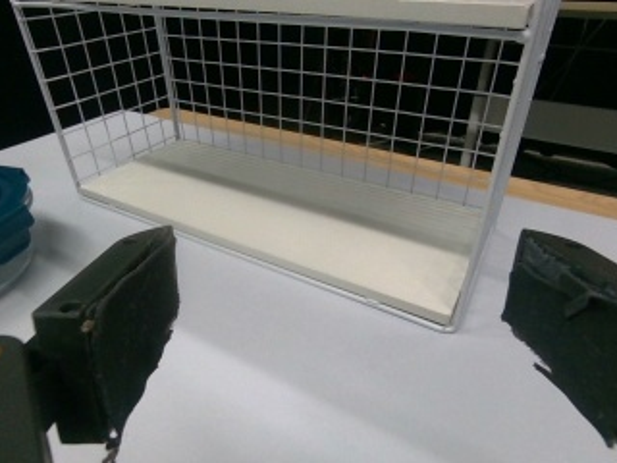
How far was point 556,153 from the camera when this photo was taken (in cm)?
209.1

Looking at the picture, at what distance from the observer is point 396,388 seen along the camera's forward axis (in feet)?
0.82

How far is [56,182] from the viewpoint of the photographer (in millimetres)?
476

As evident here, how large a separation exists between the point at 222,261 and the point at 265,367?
119mm

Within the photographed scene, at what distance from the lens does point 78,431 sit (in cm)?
6.8

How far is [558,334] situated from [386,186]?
0.36 meters

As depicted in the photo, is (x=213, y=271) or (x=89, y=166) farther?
(x=89, y=166)

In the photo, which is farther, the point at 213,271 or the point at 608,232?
the point at 608,232

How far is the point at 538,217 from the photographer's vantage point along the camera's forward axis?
41.8 centimetres

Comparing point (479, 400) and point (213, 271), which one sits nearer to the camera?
point (479, 400)

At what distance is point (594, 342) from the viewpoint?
7.2 cm

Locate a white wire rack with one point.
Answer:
(297, 145)

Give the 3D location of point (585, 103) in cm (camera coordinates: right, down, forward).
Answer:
(120.0, -55.7, 183.0)

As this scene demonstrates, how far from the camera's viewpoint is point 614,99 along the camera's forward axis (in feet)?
5.82

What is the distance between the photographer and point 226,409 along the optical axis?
0.24 metres

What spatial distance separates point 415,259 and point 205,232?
181 millimetres

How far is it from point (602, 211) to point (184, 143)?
48.8cm

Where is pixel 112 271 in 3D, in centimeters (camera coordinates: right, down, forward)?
(-3.5, 0.7, 7.5)
